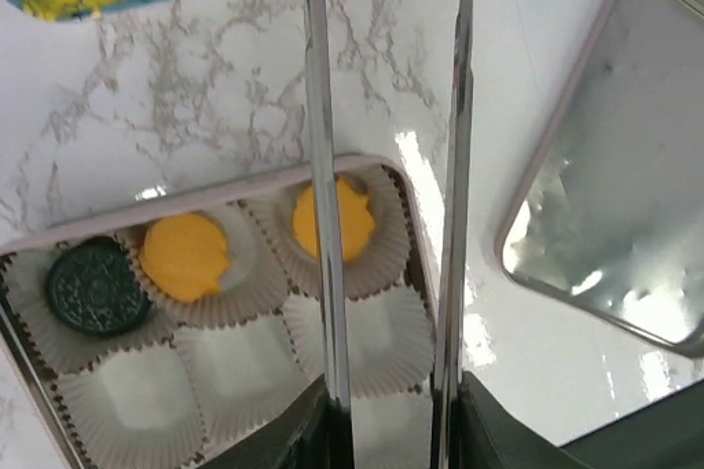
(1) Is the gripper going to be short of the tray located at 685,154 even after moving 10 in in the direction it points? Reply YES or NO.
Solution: NO.
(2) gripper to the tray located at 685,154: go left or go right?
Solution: Right.
